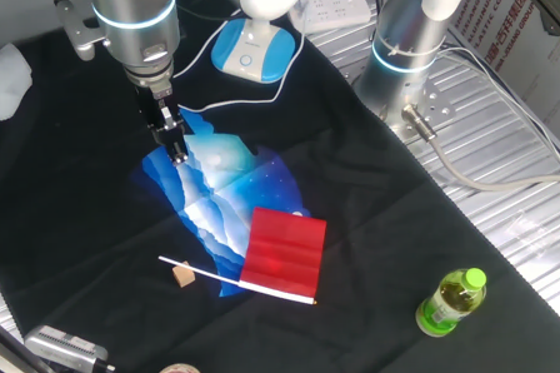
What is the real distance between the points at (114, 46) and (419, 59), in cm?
58.5
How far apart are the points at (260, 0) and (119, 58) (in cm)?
21.8
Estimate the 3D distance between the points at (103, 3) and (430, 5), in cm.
54.3
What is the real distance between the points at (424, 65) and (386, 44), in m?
0.088
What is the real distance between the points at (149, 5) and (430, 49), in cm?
58.0
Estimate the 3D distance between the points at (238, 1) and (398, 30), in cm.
46.1
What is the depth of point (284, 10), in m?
0.668
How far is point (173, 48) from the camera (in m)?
0.753
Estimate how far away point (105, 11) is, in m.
0.672
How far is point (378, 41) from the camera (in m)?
1.078
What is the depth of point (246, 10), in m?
0.649
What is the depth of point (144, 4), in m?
0.661
